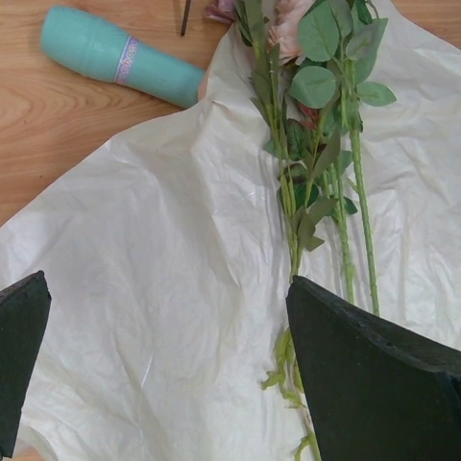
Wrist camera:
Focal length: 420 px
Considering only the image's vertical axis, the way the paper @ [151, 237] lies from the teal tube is down.
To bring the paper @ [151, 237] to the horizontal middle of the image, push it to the right.
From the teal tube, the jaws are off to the right as seen in the photo.
